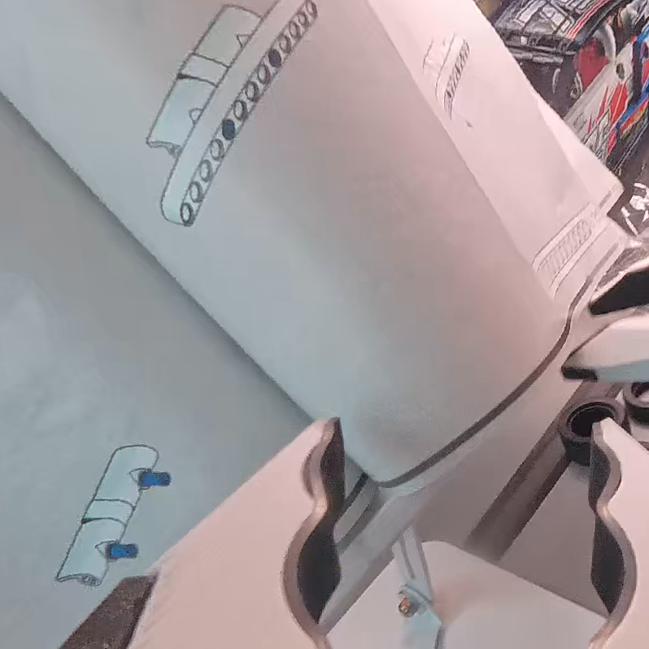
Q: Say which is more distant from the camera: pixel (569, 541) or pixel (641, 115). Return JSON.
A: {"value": "pixel (641, 115)"}
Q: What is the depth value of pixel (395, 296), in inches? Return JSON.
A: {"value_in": 7.0}
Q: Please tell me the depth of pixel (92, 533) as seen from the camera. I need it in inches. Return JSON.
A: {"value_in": 6.7}
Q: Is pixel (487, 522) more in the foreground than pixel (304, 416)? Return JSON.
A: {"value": false}
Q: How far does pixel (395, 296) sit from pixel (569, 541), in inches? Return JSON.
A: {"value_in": 9.3}
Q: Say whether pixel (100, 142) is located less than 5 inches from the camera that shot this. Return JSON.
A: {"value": false}
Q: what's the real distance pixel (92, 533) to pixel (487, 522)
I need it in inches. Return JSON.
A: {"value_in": 10.7}
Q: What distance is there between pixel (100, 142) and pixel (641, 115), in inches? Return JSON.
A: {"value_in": 17.8}
